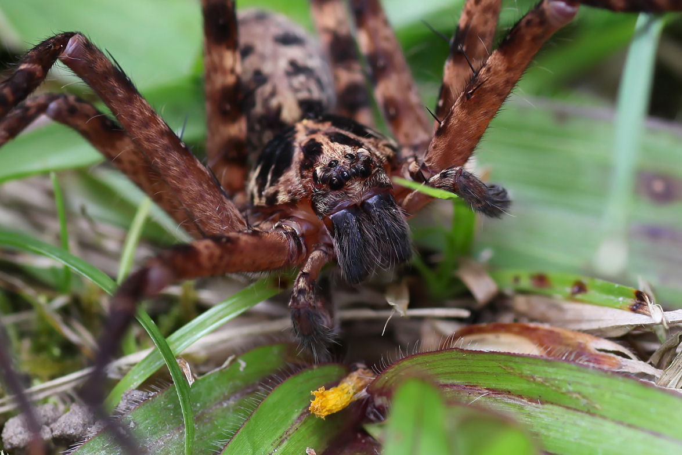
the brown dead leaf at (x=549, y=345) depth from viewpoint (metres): 0.06
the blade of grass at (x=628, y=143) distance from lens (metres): 0.05
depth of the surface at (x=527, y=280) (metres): 0.06
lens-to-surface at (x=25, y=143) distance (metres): 0.07
